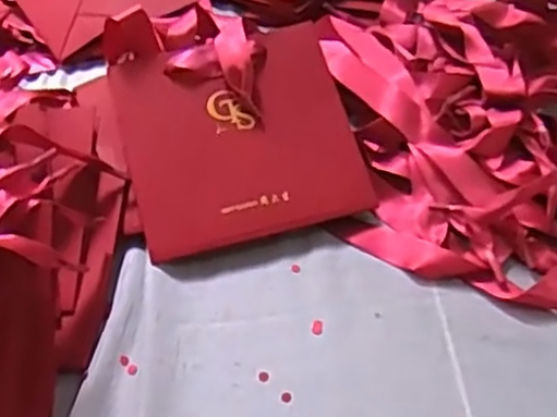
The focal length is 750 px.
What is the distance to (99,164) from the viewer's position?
1.511 ft

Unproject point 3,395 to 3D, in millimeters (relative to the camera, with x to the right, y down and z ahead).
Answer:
(-124, 85, 330)

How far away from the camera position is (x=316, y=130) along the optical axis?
1.556 ft

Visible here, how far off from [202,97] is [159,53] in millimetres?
46

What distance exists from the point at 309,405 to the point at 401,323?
0.232 ft

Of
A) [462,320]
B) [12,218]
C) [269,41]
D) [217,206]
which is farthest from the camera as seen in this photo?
[269,41]

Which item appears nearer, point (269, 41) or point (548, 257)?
point (548, 257)

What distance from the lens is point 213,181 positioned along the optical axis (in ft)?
1.472

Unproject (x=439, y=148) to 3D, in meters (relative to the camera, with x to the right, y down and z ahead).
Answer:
(0.099, -0.037, 0.467)

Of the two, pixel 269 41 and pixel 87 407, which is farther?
pixel 269 41

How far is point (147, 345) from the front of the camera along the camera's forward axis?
1.286 feet

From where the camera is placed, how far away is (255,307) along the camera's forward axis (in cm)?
41.7

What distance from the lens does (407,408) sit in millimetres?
365

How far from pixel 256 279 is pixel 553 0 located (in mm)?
361

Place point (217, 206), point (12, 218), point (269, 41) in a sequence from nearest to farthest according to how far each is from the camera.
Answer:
point (12, 218)
point (217, 206)
point (269, 41)

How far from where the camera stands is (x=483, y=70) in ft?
1.689

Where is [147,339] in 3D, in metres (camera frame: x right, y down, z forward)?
(-0.070, 0.070, 0.396)

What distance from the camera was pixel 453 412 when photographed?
0.362m

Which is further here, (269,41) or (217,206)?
(269,41)

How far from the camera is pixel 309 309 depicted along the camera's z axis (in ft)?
1.355

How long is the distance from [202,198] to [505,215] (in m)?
0.175

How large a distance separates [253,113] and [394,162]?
0.099 meters

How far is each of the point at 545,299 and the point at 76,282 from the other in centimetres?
25.5
